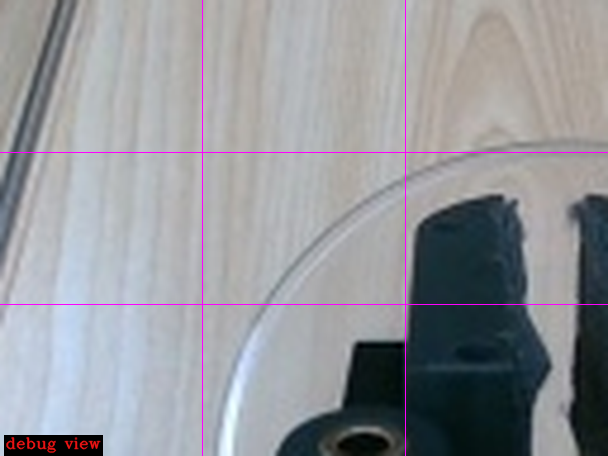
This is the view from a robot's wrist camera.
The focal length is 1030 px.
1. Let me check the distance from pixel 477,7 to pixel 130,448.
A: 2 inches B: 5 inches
B
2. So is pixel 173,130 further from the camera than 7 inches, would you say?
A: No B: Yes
B
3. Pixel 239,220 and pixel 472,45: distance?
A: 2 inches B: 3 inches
B
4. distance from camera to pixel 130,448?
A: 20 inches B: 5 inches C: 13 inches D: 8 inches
D
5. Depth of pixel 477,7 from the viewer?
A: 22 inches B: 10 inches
B
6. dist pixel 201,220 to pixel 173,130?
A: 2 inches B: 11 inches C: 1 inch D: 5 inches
C
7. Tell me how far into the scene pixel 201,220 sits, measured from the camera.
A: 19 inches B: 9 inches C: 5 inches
B
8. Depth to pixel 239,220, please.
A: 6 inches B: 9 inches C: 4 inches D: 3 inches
B
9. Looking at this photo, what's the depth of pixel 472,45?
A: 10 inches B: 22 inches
A
